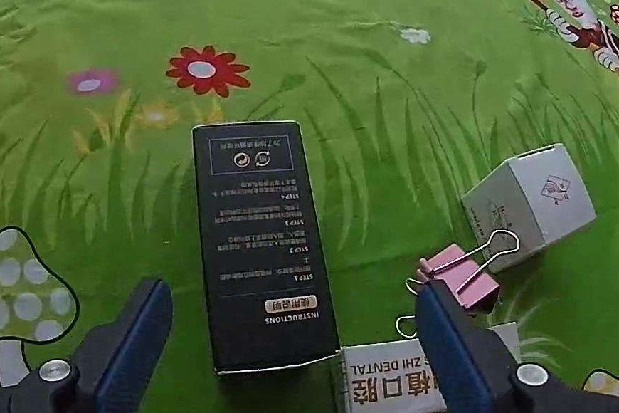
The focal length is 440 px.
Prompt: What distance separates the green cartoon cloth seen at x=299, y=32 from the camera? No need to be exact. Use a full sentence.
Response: The green cartoon cloth seen at x=299, y=32 lies at roughly 24 centimetres from the camera.

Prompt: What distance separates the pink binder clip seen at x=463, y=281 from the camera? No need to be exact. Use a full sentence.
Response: The pink binder clip seen at x=463, y=281 lies at roughly 16 centimetres from the camera.

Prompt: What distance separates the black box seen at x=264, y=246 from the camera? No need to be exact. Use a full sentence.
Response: The black box seen at x=264, y=246 lies at roughly 14 centimetres from the camera.

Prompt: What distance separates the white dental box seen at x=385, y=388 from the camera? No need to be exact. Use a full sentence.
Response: The white dental box seen at x=385, y=388 lies at roughly 14 centimetres from the camera.

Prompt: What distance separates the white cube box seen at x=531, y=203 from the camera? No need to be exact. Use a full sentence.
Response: The white cube box seen at x=531, y=203 lies at roughly 16 centimetres from the camera.

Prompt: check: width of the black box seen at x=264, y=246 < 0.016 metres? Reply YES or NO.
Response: NO

